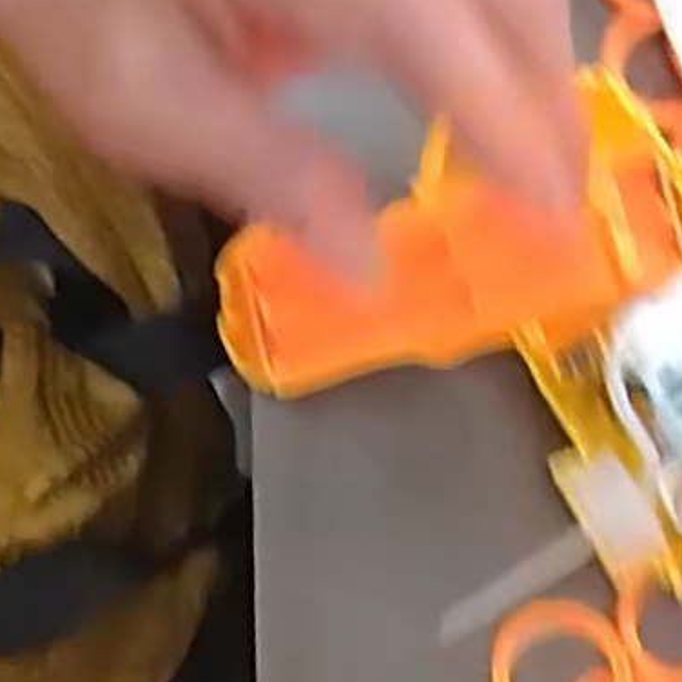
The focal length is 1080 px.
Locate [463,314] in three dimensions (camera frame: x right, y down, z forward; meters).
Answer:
(0.031, -0.007, 0.270)

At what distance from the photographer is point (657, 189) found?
263 mm

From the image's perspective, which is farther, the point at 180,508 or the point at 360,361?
the point at 180,508

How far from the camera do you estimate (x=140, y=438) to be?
0.366 meters

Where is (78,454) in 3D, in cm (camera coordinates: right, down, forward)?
(-8.0, 3.4, 33.7)

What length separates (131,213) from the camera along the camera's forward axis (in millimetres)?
422

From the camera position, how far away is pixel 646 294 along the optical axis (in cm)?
26.3

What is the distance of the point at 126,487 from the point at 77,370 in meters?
0.043

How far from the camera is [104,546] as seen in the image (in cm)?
34.4

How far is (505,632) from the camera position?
0.284m

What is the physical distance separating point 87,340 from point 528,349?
0.451ft

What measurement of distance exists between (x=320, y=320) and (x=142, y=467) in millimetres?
121

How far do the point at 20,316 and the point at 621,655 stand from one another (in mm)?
192

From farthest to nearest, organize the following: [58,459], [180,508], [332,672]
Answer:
[180,508] > [58,459] > [332,672]

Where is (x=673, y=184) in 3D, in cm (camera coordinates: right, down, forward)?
(8.3, -3.9, 26.4)

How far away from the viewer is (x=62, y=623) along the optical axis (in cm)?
32.5

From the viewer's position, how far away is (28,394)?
32.5cm

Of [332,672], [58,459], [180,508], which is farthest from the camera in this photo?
[180,508]

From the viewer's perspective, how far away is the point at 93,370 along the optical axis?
1.134 feet

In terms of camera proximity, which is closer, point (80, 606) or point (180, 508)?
point (80, 606)

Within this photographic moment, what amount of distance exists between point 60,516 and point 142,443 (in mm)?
46

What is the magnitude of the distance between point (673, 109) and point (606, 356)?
8.5cm

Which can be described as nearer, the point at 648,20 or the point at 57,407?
the point at 648,20
